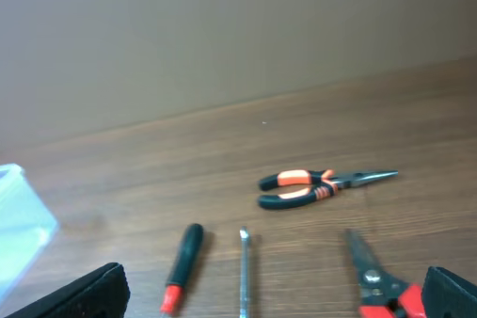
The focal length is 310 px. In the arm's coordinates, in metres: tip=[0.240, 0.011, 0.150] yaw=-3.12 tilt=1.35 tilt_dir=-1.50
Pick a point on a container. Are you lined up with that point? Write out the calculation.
Container: at (17, 224)
Going straight down, the gripper lands: below the picture
Offset right in the picture ≈ -0.340 m
Offset up in the picture ≈ 0.186 m
Picture right, in the arm's axes = (cos(yaw), sin(yaw)) = (cos(-3.12), sin(-3.12)) = (-1.000, -0.022)
Picture up, in the arm's axes = (-sin(yaw), cos(yaw)) = (0.022, -1.000)
Move = offset right × picture right + offset up × picture up = -0.340 × (-1.000, -0.022) + 0.186 × (0.022, -1.000) = (0.344, -0.179) m
Goal = tip + move = (0.240, 0.011) + (0.344, -0.179) = (0.584, -0.168) m
Distance to move = √(0.344² + (-0.179)²) = 0.388 m
Lined up (within 0.02 m)? 0.388 ≥ 0.02, so no
